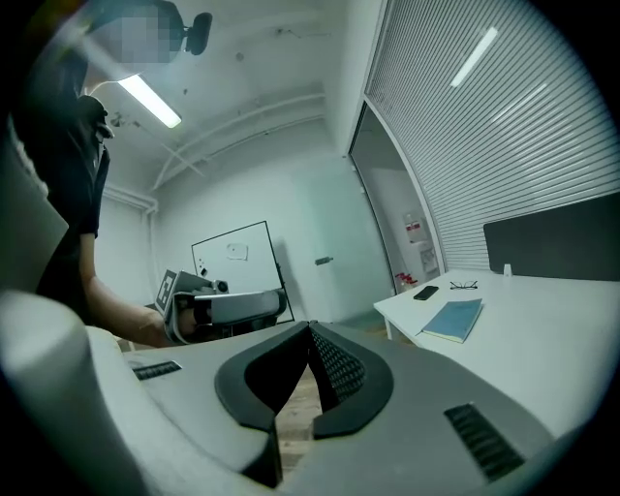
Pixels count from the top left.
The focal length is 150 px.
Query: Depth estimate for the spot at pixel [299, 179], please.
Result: 1.858m
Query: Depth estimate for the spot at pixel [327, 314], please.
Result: 1.959m
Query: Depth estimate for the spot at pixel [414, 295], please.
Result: 0.614m
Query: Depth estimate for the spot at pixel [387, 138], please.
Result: 2.132m
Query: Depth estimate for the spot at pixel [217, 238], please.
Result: 1.763m
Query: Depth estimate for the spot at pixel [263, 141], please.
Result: 2.167m
